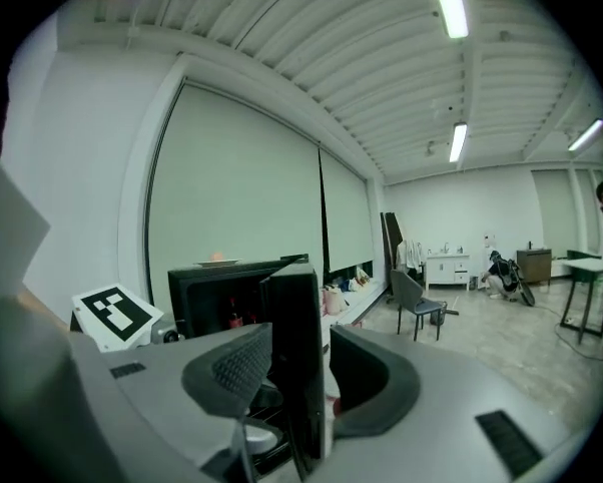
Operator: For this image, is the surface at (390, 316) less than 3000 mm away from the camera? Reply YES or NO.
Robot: YES
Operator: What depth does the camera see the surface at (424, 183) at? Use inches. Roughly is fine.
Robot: approx. 119 in
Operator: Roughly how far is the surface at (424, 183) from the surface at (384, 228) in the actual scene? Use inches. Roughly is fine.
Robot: approx. 65 in
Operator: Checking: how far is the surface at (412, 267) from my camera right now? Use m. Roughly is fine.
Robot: approx. 2.39 m
